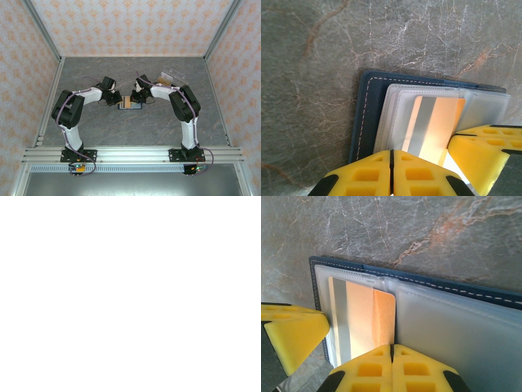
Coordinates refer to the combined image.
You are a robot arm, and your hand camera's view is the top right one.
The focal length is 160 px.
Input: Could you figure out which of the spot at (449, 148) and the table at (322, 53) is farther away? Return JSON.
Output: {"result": "spot at (449, 148)"}
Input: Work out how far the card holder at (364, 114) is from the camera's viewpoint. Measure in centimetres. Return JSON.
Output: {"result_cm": 8.2}
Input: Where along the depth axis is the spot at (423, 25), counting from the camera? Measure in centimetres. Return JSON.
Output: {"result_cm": 8.8}
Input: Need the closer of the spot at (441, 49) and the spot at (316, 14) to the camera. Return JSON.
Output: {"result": "spot at (316, 14)"}
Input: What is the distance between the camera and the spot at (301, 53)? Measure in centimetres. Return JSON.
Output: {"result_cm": 6.2}
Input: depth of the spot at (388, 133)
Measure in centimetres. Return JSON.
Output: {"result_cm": 8.9}
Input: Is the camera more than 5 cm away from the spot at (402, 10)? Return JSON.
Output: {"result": true}
